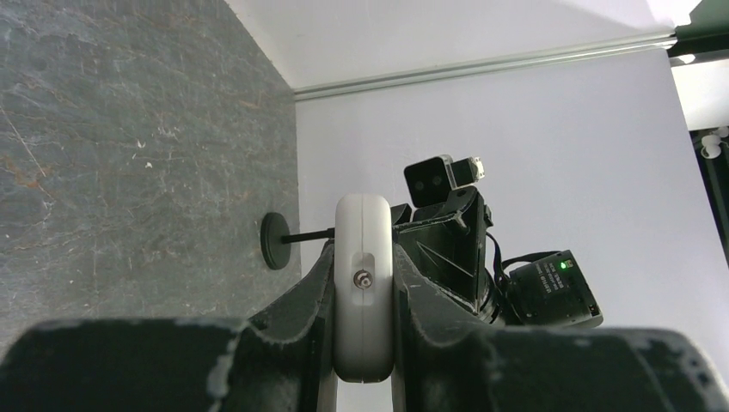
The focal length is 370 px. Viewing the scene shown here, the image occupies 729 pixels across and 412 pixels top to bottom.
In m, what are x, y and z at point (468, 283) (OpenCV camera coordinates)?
(0.063, 0.050, 0.237)

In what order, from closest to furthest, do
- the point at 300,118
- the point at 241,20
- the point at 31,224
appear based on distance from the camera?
the point at 31,224, the point at 241,20, the point at 300,118

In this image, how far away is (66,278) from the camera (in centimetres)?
31.4

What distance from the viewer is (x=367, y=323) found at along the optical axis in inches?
4.07

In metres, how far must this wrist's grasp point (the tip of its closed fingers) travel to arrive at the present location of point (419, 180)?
0.197

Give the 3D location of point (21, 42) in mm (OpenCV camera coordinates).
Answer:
(-284, -133, 299)

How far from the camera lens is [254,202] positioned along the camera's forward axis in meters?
0.684

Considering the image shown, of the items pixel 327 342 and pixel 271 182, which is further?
pixel 271 182

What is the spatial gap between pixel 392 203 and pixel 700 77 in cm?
133.5

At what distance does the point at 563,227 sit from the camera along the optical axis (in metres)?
0.848

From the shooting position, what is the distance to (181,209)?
0.473 m

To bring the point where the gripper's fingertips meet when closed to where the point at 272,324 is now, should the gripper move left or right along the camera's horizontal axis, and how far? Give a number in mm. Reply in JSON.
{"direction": "left", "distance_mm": 18}

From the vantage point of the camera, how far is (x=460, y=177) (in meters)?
0.328

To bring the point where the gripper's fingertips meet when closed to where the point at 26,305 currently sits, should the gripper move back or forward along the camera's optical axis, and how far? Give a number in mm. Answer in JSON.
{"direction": "forward", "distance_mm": 133}

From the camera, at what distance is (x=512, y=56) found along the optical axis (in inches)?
36.38

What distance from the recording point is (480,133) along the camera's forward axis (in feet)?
3.027

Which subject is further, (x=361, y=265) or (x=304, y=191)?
(x=304, y=191)

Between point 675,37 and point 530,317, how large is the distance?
38.98 inches

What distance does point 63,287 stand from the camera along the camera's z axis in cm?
31.0

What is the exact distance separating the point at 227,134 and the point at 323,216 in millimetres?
377

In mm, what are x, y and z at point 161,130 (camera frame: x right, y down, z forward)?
(-256, -93, 450)

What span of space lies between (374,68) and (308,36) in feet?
0.668

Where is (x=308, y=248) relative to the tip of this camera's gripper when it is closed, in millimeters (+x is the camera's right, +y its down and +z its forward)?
(-151, 85, 765)

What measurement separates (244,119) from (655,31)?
0.965 meters

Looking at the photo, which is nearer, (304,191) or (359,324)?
(359,324)

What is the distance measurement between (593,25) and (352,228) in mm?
980

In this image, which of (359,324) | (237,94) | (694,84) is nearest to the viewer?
(359,324)
